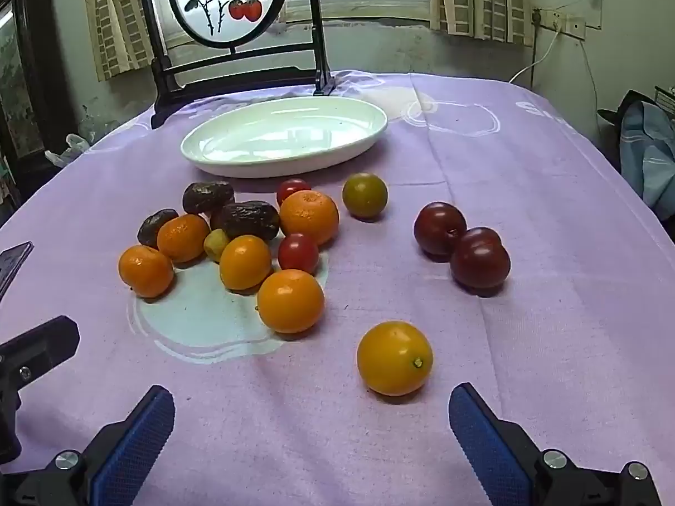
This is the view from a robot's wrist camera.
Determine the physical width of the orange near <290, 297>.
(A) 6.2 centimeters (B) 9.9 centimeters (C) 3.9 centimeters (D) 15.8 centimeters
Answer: C
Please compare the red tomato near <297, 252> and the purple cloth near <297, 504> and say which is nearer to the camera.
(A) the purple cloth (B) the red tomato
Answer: A
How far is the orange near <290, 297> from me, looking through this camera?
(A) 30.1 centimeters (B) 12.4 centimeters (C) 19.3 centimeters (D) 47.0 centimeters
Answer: C
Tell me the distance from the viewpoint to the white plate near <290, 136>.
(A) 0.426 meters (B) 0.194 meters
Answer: A
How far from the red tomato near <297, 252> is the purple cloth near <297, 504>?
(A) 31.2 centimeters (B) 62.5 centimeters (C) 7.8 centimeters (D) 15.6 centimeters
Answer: D
